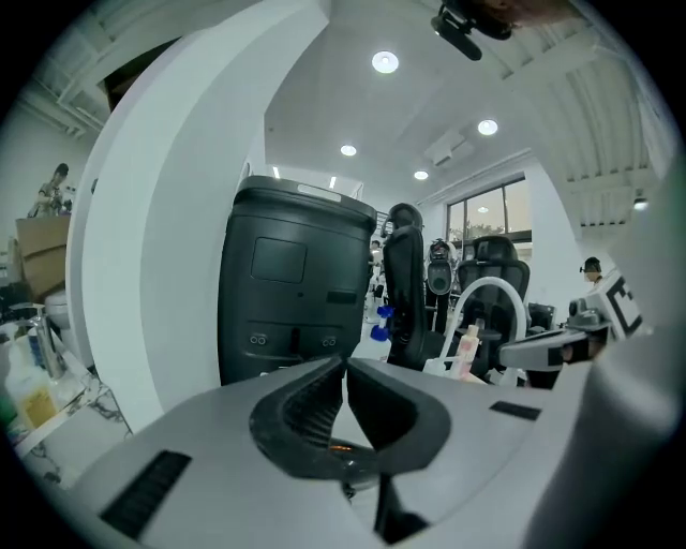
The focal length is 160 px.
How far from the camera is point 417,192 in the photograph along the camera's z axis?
5.856 m

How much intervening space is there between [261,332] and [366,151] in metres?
5.652

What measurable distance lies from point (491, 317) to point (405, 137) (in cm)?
513.9

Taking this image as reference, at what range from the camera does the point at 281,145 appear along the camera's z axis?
12.785 ft

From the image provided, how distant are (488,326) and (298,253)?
3.863ft

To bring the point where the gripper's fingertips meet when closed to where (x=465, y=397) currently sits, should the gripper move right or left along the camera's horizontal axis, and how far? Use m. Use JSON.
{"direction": "right", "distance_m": 0.040}

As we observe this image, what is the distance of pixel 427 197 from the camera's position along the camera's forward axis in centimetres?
573.4

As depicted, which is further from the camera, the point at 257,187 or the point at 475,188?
the point at 475,188

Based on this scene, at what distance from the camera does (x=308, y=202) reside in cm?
46.1

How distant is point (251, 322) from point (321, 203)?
42.7 cm

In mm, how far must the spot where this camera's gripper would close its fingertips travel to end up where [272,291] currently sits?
425

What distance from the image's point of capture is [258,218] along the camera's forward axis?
1.479ft

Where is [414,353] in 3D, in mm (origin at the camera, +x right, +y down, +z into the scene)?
(306, 331, 623)

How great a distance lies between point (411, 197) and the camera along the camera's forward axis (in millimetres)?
6094

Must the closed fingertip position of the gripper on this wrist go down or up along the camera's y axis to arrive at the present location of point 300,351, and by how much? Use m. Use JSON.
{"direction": "down", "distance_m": 0.201}

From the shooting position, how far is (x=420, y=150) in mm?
3971

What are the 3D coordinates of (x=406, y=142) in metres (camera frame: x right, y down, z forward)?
(1.867, -3.929, 3.753)

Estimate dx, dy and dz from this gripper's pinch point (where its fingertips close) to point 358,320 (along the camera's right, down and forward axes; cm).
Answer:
(5.2, 11.5, 49.4)

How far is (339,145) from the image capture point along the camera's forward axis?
13.249ft

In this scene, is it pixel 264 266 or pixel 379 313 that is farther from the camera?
pixel 264 266

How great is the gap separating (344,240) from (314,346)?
382 mm

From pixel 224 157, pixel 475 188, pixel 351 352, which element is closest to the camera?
pixel 224 157

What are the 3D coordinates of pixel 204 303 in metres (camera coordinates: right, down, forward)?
(-0.316, 0.064, 0.301)

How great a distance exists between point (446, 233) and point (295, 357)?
25.194 ft

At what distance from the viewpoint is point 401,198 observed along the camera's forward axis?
6.095 m

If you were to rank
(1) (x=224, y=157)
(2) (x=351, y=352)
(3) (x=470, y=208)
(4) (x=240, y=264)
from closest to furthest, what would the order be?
1. (1) (x=224, y=157)
2. (4) (x=240, y=264)
3. (2) (x=351, y=352)
4. (3) (x=470, y=208)
